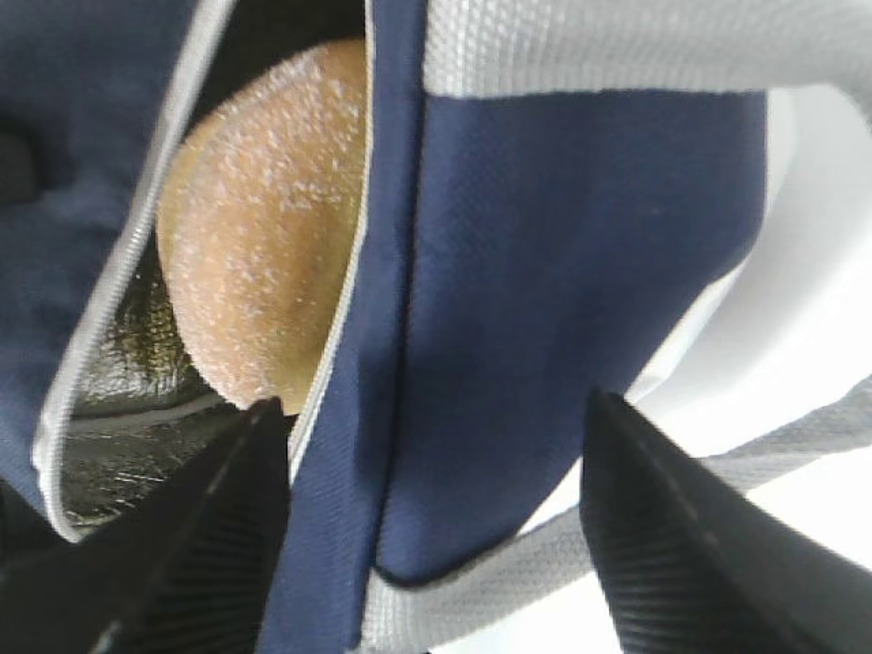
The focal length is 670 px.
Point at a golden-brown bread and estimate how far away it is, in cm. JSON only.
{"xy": [262, 190], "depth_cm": 15.0}
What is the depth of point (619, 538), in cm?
10.1
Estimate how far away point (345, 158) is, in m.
0.153
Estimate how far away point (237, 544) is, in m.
0.094
